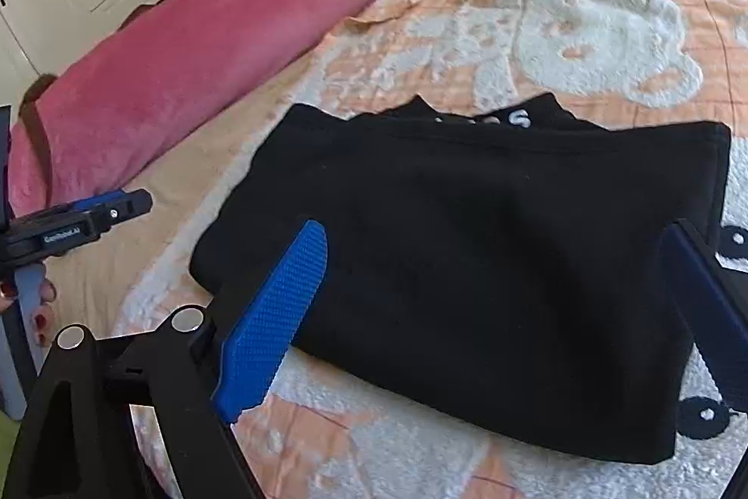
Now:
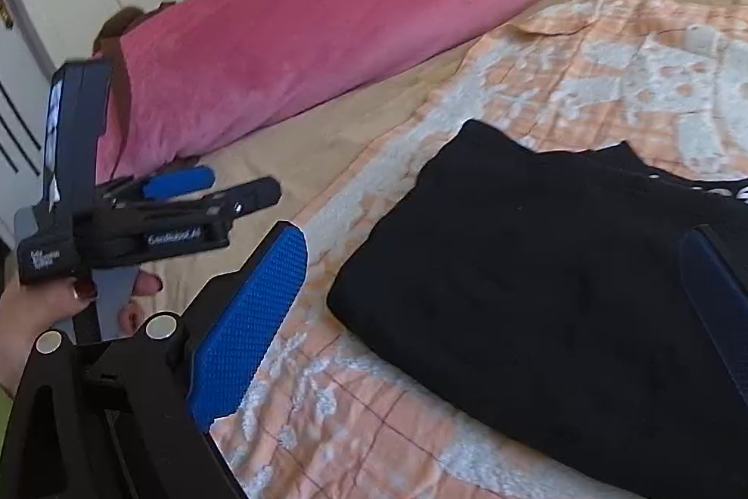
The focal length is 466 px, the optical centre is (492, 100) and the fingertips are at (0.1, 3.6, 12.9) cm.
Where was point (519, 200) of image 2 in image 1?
[323, 160]
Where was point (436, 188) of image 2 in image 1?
[264, 166]
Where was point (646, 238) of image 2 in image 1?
[422, 172]
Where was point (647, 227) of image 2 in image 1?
[424, 162]
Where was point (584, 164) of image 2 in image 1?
[381, 122]
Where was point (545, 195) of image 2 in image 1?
[347, 154]
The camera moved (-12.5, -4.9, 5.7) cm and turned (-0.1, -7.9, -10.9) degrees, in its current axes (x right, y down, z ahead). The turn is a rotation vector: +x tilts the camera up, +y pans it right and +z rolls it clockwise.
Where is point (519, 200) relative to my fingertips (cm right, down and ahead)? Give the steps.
Match in image 1: (323, 160)
Lens distortion: too large to triangulate
Depth ≈ 35.9 cm
Right of the camera = (x - centre x) * depth / focal length = (519 - 492) * 35.9 / 466 = 2.1 cm
Down from the camera = (y - centre y) * depth / focal length = (200 - 100) * 35.9 / 466 = 7.7 cm
From the fingertips = (right, down, depth) - fingertips = (2.1, 7.7, 35.9) - (0.1, 3.6, 12.9) = (2.0, 4.1, 23.0) cm
Is that point where the fingertips would close? no
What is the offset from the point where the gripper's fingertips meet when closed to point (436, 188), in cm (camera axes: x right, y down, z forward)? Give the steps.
Match in image 1: (264, 166)
Lens distortion: too large to triangulate
Depth ≈ 38.3 cm
Right of the camera ≈ -4.8 cm
Down from the camera ≈ 7.4 cm
From the fingertips = (right, down, depth) - fingertips = (-4.8, 7.4, 38.3) - (0.1, 3.6, 12.9) = (-4.9, 3.8, 25.4) cm
Is that point where the fingertips would close? no
